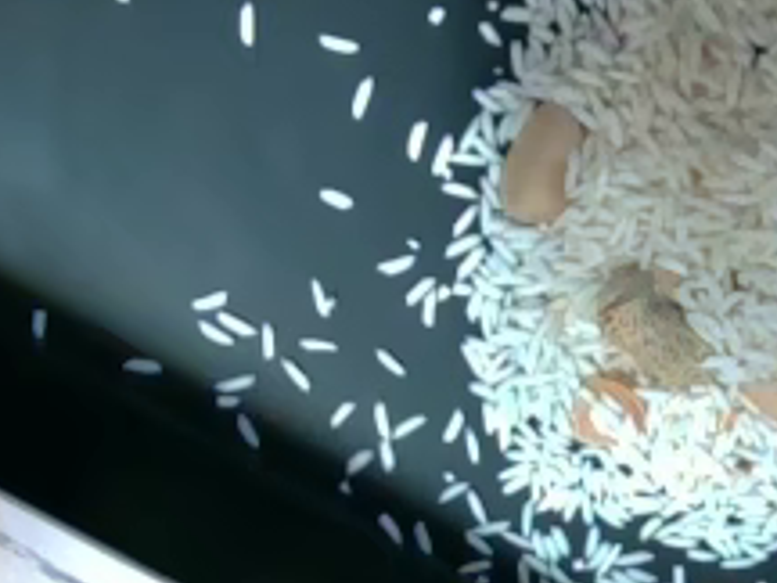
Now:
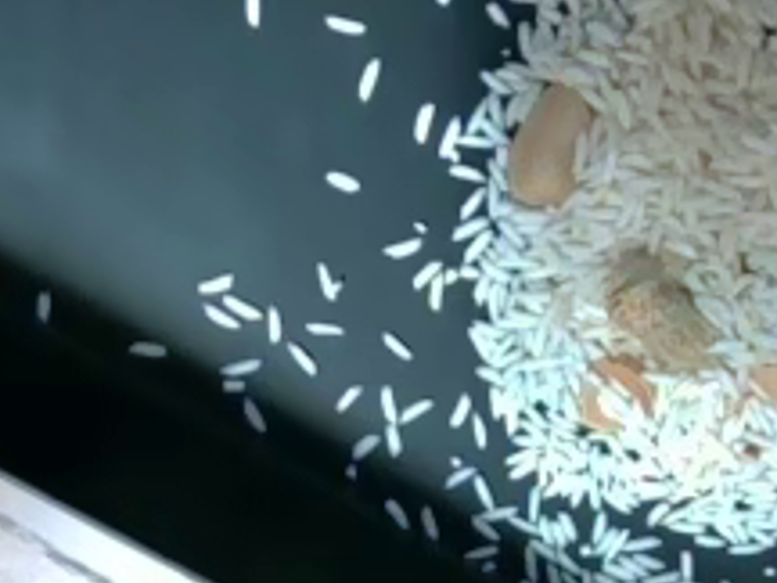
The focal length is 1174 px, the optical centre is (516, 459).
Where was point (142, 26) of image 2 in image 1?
[135, 45]
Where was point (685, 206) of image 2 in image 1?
[675, 224]
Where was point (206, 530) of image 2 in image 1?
[200, 546]
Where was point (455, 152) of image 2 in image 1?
[447, 170]
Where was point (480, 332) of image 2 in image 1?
[473, 348]
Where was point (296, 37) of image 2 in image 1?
[290, 57]
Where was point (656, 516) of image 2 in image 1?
[649, 530]
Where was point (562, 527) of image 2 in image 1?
[555, 541]
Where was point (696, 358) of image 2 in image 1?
[687, 373]
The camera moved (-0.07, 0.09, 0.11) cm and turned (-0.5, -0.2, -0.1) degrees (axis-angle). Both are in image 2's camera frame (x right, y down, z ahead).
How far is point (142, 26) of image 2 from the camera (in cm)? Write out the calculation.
Match in image 1: (135, 45)
Lens distortion: small
Corrected for the turn = (135, 45) rotated by (0.5, 0.2, 0.1) degrees = (139, 33)
Shift in y = 33 - 26 = 7 px, too small to triangulate
Depth by eye ≈ 19.1 cm
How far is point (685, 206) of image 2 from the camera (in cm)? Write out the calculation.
Match in image 1: (675, 224)
Lens distortion: small
Corrected for the turn = (675, 224) rotated by (0.5, 0.2, 0.1) degrees = (680, 213)
Shift in y = 213 - 206 = 7 px, too small to triangulate
Depth by eye ≈ 19.7 cm
